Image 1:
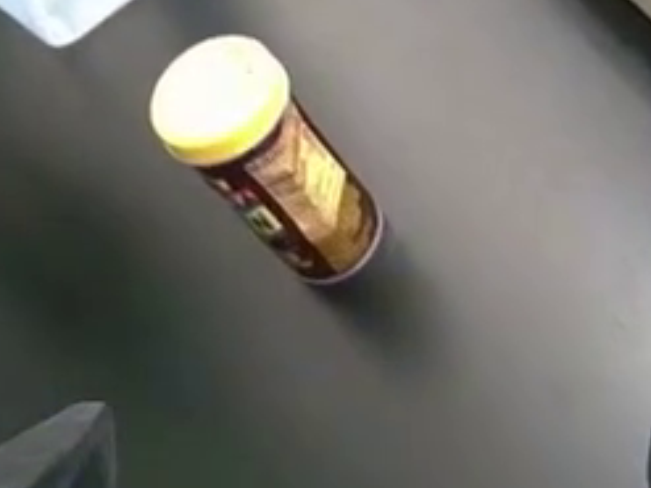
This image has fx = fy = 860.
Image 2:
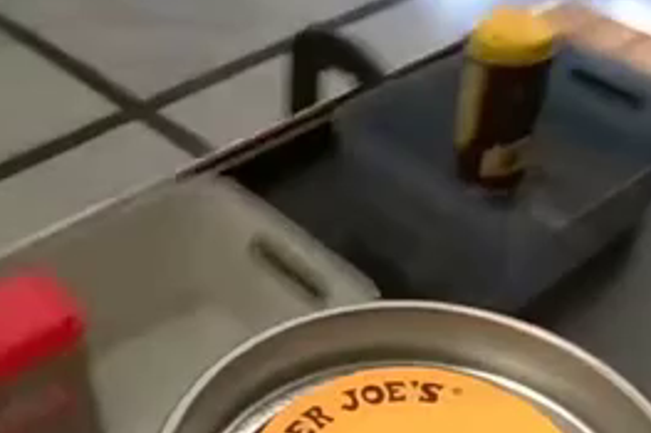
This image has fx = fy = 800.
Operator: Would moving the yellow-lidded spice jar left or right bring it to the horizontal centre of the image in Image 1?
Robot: Right
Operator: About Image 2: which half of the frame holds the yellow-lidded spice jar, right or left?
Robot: Right
